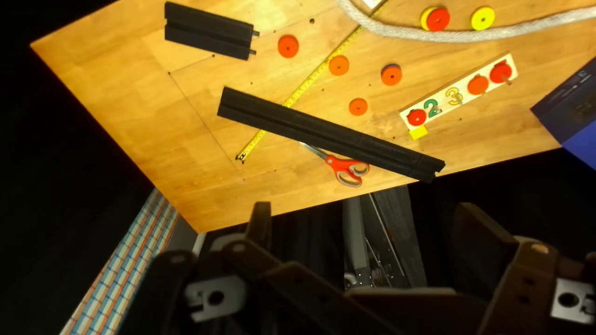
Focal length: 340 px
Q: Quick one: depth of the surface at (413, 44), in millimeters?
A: 620
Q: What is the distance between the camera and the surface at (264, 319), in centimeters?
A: 9.8
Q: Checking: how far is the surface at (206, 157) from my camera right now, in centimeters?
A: 82.2
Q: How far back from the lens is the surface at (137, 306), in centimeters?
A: 8.7
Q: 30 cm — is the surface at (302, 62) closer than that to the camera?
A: No
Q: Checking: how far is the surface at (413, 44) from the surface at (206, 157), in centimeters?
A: 51.3
